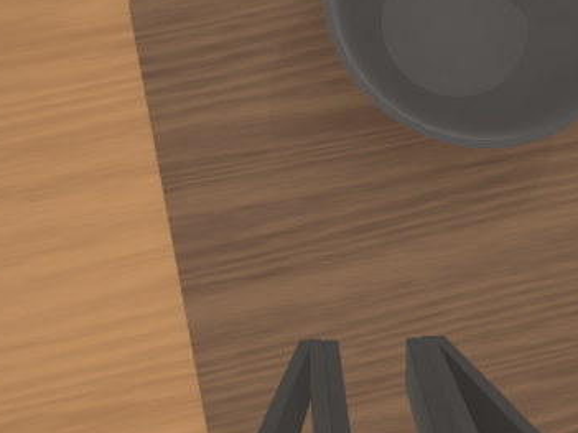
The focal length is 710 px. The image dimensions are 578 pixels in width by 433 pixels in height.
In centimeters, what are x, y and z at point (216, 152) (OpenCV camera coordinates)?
(-2.9, -2.6, 28.3)

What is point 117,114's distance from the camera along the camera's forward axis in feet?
0.93

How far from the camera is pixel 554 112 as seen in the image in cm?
25.8

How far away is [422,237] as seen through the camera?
0.929ft

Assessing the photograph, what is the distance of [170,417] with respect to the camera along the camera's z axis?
0.28 meters

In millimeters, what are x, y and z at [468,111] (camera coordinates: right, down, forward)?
(70, -41, 277)

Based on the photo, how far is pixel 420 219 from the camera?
284 millimetres

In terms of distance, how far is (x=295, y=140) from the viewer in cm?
28.4

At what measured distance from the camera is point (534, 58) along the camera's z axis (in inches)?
11.10

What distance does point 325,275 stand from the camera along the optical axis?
281mm

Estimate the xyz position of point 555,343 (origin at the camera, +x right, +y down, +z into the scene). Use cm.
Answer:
(10.5, 5.0, 28.2)

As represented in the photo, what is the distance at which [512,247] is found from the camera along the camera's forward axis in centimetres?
28.4
